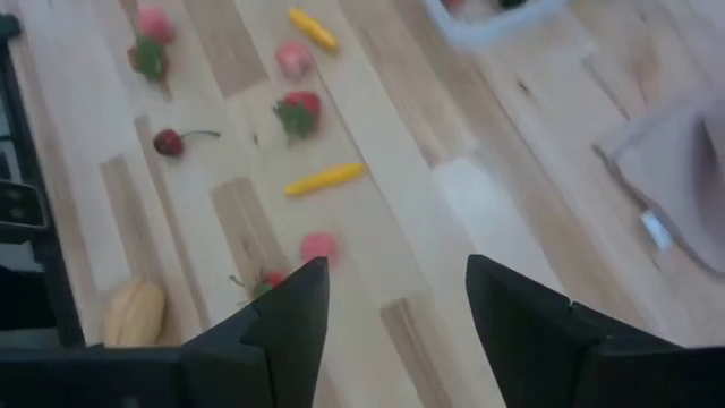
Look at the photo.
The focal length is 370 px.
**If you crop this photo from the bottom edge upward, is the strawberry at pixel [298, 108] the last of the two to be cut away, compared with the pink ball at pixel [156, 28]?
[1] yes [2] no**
2

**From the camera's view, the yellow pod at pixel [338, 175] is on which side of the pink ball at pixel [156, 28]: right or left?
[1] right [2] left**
1

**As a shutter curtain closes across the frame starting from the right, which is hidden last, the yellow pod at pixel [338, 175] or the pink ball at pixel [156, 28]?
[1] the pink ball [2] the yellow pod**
1

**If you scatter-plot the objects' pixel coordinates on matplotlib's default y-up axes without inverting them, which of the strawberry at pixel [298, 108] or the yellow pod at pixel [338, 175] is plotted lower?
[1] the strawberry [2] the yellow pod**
1

